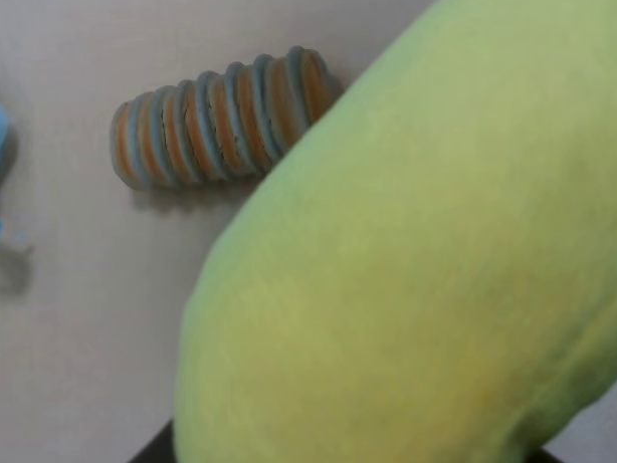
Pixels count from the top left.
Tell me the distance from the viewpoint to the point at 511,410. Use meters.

~0.078 meters

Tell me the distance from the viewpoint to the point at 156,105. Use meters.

~0.350 meters

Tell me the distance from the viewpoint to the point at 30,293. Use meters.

~0.419 meters

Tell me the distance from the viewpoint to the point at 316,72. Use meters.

~0.320 meters

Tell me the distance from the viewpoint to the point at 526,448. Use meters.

~0.076 meters

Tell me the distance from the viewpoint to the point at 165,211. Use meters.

~0.388 meters

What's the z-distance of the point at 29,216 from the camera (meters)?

~0.425 meters

